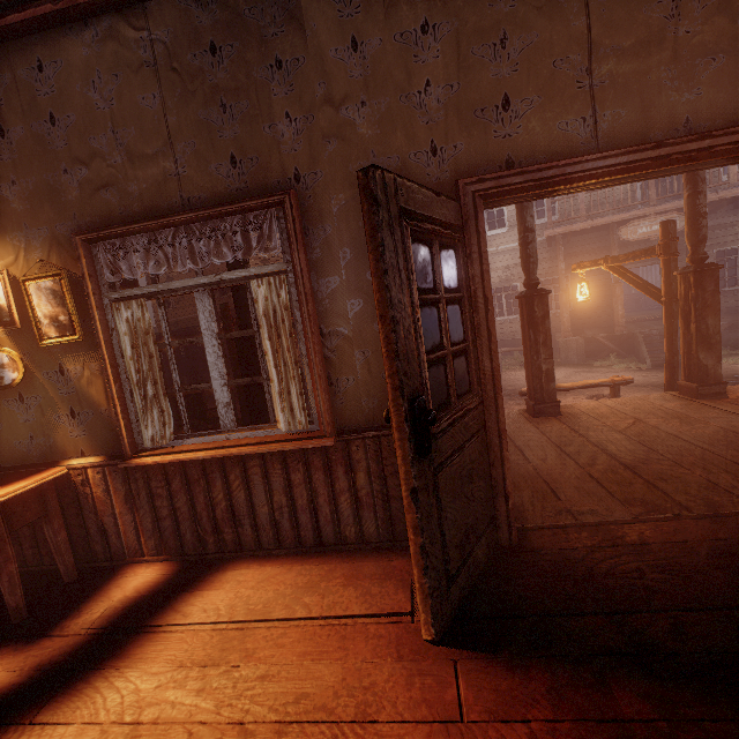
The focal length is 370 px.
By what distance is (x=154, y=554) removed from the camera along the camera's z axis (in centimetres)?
284

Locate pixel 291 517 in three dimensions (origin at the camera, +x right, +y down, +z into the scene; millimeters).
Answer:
(-562, 1070, 2664)

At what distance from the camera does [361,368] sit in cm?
249

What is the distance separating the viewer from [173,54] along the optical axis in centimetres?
235

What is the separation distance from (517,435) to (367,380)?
2.65 metres

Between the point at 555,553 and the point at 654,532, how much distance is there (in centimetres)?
66

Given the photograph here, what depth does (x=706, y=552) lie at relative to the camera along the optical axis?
2.12 metres

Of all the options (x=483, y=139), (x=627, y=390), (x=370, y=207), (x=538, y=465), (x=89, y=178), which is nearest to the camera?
(x=370, y=207)

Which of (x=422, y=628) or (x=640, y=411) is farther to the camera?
(x=640, y=411)

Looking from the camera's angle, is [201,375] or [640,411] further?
[201,375]

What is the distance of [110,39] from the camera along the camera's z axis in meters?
2.38

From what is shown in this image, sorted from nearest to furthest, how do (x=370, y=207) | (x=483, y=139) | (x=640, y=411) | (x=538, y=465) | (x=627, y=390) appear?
(x=370, y=207), (x=483, y=139), (x=538, y=465), (x=640, y=411), (x=627, y=390)

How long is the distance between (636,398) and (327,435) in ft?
15.5

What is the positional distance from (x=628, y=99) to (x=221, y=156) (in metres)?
2.46

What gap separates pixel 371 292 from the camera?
242 centimetres

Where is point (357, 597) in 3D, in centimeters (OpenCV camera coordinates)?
(-7, 132, 213)

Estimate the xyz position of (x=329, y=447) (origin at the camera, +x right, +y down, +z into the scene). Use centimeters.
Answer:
(-28, 54, 255)

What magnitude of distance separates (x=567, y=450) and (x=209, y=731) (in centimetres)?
353

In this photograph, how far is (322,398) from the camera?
2.46 metres

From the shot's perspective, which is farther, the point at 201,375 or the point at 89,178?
the point at 201,375

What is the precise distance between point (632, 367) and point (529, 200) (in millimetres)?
11528

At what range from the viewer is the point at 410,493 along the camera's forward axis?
1695 millimetres

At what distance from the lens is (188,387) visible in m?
2.68
